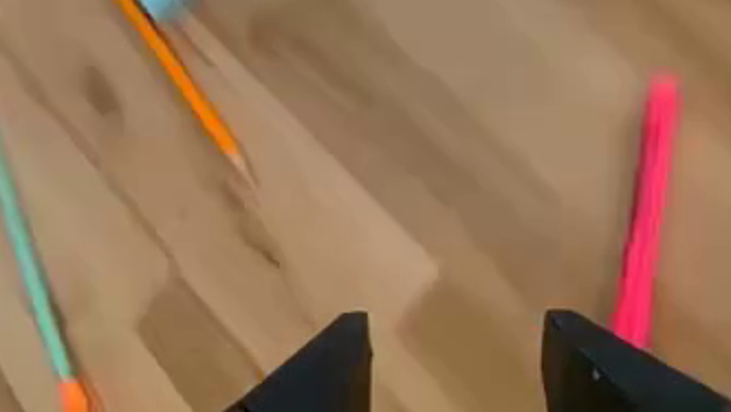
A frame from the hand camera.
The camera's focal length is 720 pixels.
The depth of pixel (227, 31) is 33.2 centimetres.
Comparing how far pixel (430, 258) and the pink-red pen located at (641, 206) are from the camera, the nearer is the pink-red pen located at (641, 206).
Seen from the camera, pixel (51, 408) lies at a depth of 37.4 centimetres.
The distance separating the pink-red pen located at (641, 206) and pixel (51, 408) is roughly 30.9 centimetres.
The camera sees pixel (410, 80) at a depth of 28.6 centimetres.
